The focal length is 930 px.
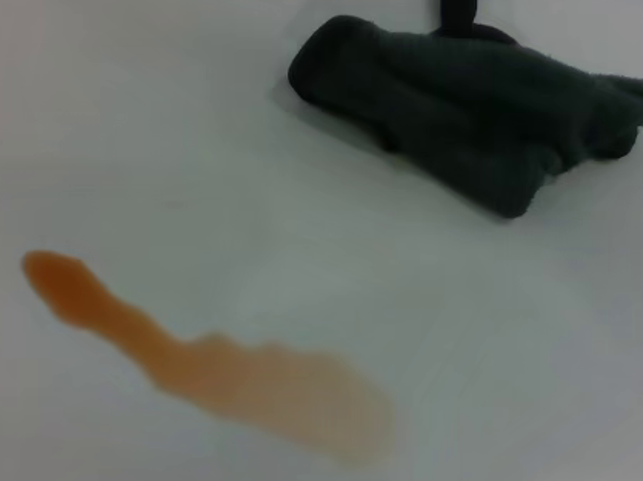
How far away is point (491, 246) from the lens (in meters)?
0.347

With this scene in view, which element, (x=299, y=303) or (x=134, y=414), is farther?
(x=299, y=303)

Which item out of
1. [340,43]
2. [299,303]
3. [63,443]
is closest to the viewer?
[63,443]

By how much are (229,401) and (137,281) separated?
5.1 centimetres

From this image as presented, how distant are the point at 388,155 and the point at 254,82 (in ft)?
0.198

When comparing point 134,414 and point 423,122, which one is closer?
point 134,414

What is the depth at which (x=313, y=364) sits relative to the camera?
0.296 m

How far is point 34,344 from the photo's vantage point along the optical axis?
0.906 feet

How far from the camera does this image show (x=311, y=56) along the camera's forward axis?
0.352m

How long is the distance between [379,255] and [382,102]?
0.200ft

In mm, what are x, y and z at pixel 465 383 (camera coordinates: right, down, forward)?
(47, 47, 306)

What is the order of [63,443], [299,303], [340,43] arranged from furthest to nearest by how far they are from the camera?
[340,43], [299,303], [63,443]

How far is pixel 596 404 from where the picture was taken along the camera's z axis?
1.029ft

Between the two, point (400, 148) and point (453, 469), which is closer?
point (453, 469)

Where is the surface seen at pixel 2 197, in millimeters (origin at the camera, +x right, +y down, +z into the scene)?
(-105, -14, 307)

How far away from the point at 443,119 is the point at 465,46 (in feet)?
0.099

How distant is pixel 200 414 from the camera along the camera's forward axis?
275mm

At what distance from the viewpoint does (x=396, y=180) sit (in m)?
0.357

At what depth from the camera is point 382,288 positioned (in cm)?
32.2

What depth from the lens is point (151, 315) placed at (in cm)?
29.2

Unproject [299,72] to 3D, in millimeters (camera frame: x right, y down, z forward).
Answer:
(-8, -63, 355)

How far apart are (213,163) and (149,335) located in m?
0.078

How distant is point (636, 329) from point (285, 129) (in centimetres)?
14.7
